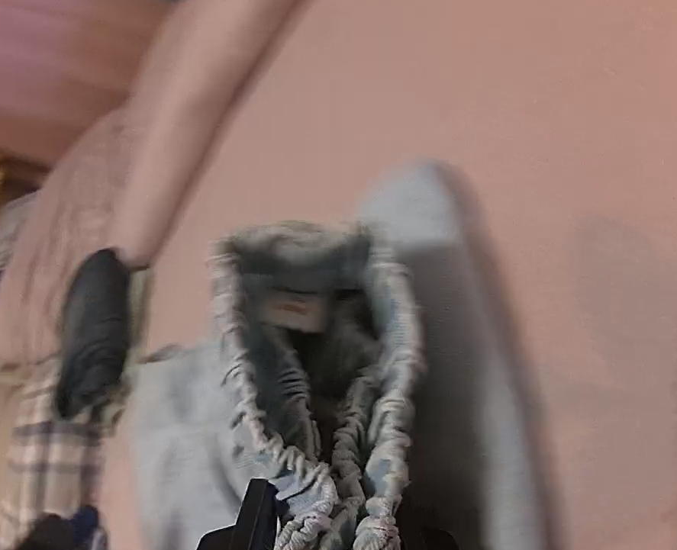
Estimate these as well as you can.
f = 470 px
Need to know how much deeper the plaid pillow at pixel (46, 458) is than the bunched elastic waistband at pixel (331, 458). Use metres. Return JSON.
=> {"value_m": 0.540}
